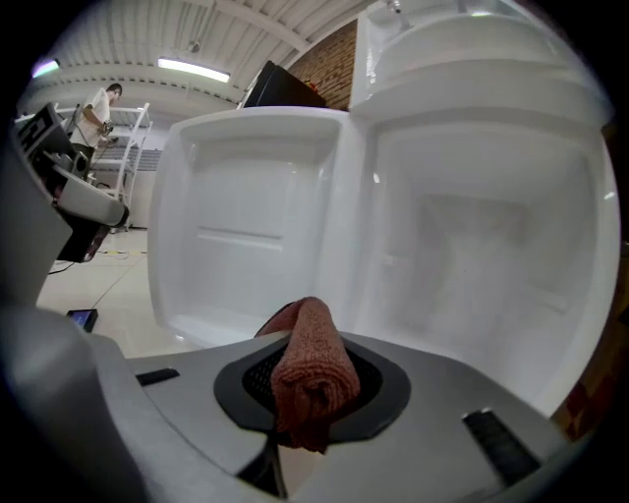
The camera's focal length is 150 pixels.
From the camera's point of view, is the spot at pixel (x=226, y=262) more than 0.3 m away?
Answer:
No
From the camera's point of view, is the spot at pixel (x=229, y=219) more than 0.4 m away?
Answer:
No
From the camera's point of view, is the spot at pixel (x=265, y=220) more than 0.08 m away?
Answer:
Yes
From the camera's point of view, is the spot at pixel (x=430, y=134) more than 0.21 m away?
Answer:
No
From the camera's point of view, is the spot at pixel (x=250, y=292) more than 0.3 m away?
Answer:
No
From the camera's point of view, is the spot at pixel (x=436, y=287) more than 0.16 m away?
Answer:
Yes
